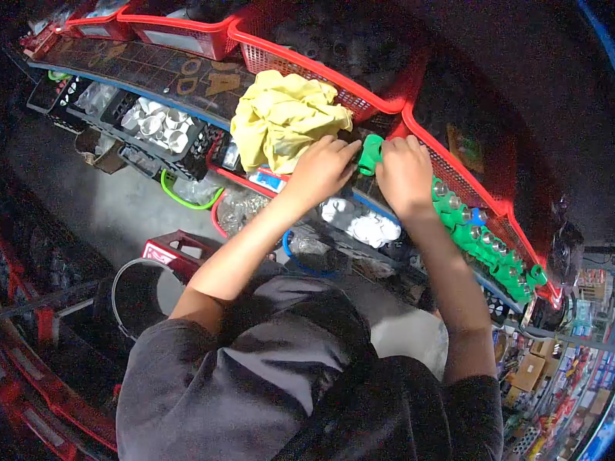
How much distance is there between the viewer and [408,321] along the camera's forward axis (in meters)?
1.44

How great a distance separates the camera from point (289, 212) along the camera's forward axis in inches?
11.99

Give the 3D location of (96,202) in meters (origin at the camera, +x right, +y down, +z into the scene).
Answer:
(-1.242, -0.179, 0.971)

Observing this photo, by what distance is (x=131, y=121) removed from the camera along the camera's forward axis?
20.90 inches

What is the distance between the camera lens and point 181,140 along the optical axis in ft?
1.85

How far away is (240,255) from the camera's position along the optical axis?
0.995ft

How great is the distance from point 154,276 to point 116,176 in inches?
31.40

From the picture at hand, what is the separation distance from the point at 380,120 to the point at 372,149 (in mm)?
100

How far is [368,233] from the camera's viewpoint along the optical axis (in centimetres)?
62.8

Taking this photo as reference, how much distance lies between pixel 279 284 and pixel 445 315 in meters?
0.27

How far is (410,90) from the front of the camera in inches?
10.92

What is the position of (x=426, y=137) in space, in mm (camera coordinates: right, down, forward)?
(166, -132, 284)

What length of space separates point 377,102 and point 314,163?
11.9cm

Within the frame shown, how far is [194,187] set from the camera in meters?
1.01

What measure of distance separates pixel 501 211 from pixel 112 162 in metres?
1.60

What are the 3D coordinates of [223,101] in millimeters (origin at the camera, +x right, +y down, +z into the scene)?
(-142, -219, 337)

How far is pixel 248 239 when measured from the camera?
12.09 inches
